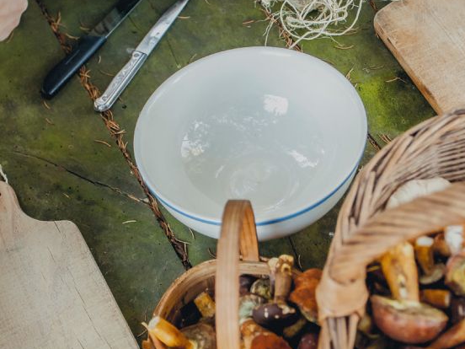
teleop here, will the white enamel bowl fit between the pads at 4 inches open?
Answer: No
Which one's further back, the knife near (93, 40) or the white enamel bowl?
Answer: knife
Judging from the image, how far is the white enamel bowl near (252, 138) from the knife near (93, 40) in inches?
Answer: 11.5
